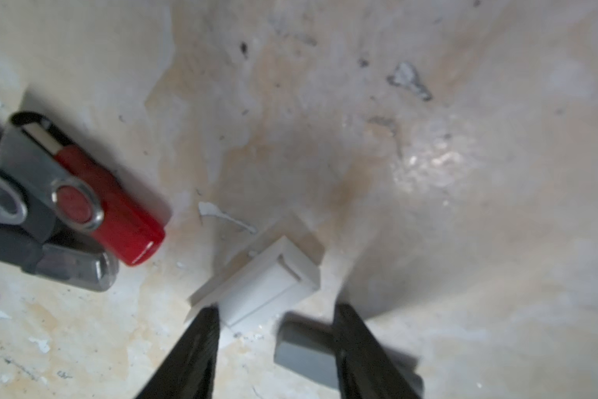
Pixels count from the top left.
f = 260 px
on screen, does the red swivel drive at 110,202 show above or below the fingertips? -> Above
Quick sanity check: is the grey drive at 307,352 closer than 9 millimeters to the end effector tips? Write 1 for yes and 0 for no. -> 0
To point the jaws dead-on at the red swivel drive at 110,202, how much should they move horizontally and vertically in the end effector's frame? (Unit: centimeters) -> Left: 4.8 centimeters, up: 4.4 centimeters
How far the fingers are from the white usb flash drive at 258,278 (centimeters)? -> 2.3 centimeters
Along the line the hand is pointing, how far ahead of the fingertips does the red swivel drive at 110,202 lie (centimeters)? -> 0.6 centimeters
